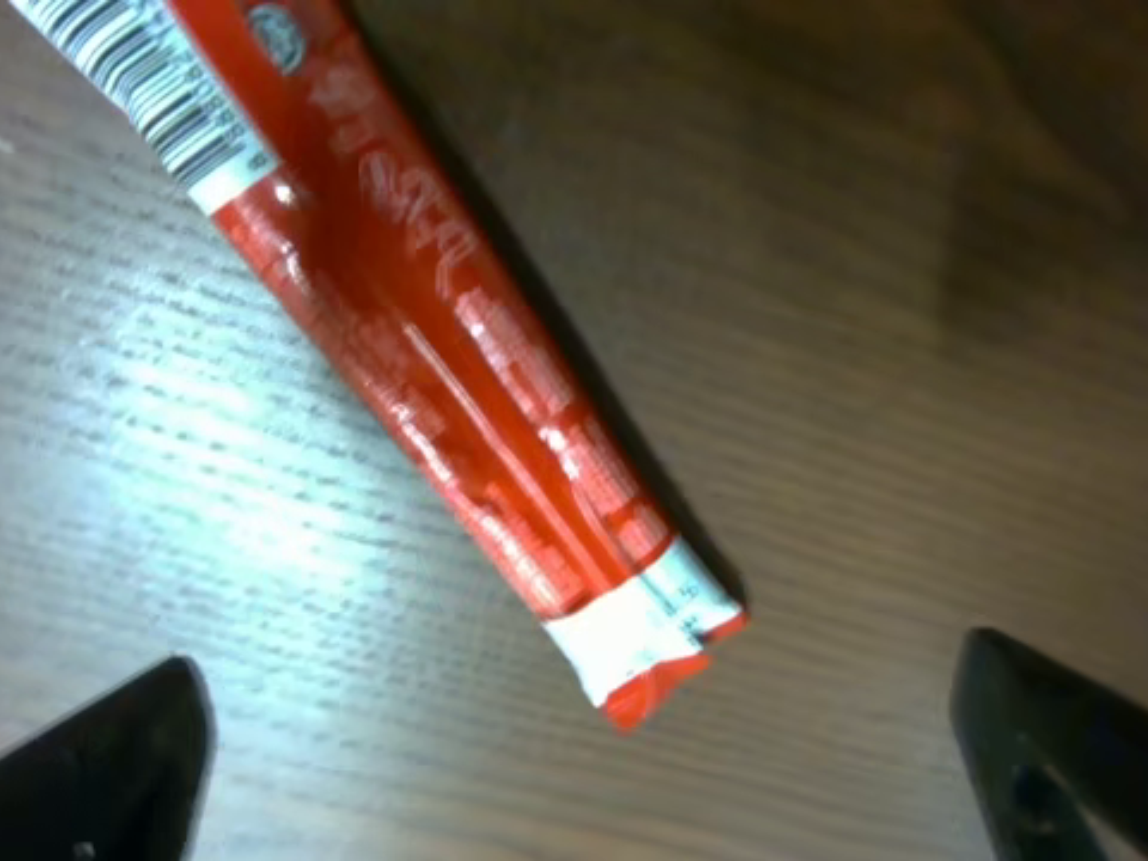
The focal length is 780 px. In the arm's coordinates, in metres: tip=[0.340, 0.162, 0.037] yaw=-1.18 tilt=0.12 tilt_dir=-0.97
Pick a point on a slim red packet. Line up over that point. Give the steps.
Slim red packet: pixel (242, 82)
Spot straight below the gripper: (533, 537)
Gap right in the picture: about -0.037 m
Gap up in the picture: about 0.070 m
Picture right, in the arm's axes = (cos(yaw), sin(yaw)) = (cos(-1.18), sin(-1.18)) = (0.381, -0.925)
Picture up, in the arm's axes = (-sin(yaw), cos(yaw)) = (0.925, 0.381)
Move = gap right * picture right + gap up * picture up = -0.037 * (0.381, -0.925) + 0.070 * (0.925, 0.381) = (0.051, 0.061) m
Goal = tip + move = (0.340, 0.162) + (0.051, 0.061) = (0.391, 0.223) m
Length of the move = sqrt(0.051^2 + 0.061^2) = 0.080 m
Lined up to begin with (within 0.02 m)? 0.080 >= 0.02, so no
